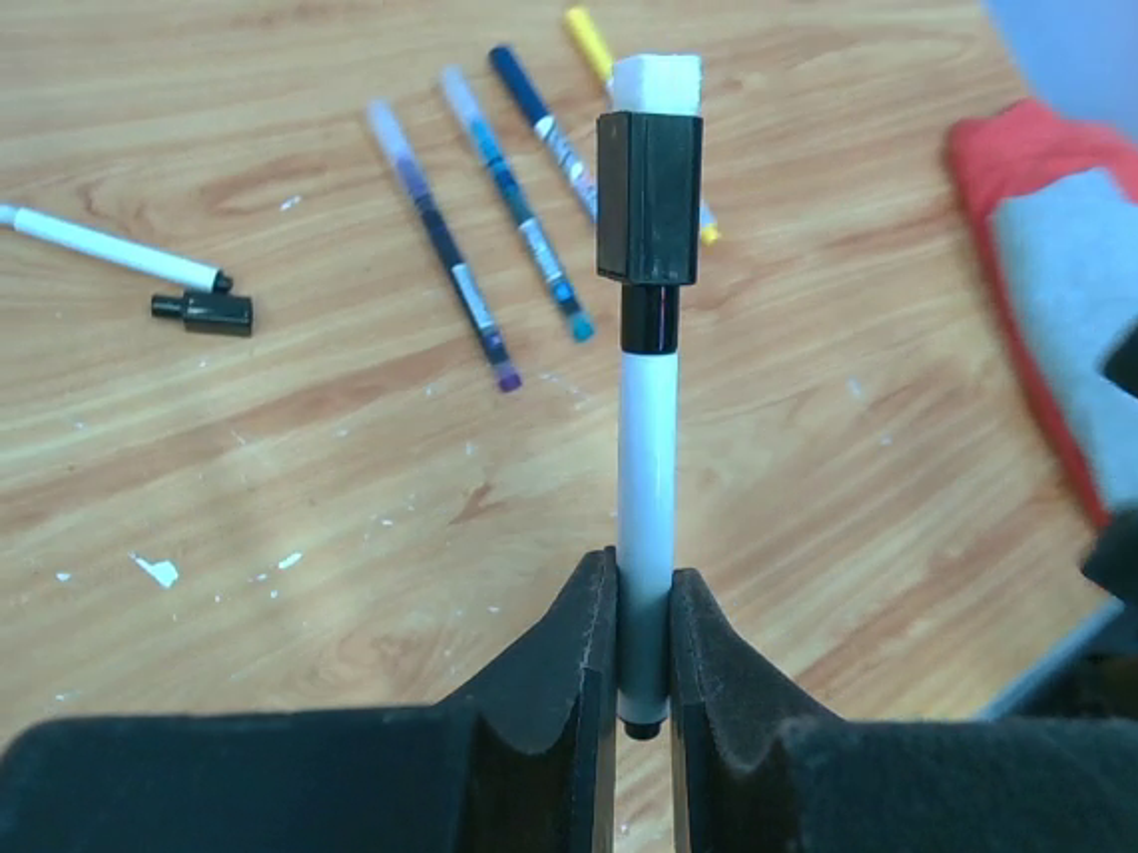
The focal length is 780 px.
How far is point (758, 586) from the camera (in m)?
0.366
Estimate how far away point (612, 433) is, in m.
0.357
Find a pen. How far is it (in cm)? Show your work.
Pixel: (387, 130)
Edges: (373, 101), (515, 387)
Size in the image = √((515 − 373)² + (387 − 101)²) = 319 px
Actual size ≈ 14.4 cm
Distance from the camera = focal length × actual size / size in the image = 780 × 14.4 / 319 = 35.2 cm
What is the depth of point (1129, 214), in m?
0.488
